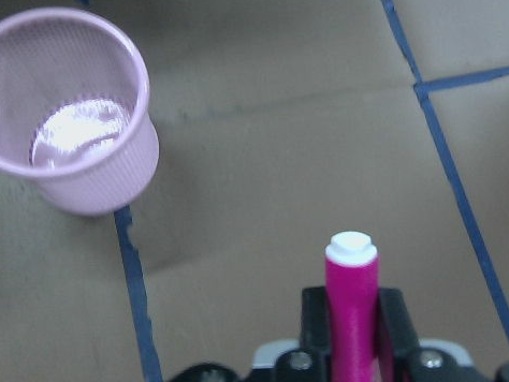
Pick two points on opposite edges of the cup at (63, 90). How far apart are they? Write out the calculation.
True span ~ 11.7 cm
Endpoints: (63, 8), (63, 209)
Span in pixels = 209 - 8 = 201 px
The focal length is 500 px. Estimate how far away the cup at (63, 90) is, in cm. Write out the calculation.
Depth = focal length * true span / span in pixels = 500 * 11.7 / 201 = 29.1 cm
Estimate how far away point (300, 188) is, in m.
0.354
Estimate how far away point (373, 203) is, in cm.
36.1
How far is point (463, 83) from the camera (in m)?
0.413
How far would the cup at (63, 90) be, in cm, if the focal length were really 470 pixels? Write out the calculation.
Depth = focal length * true span / span in pixels = 470 * 11.7 / 201 = 27.4 cm
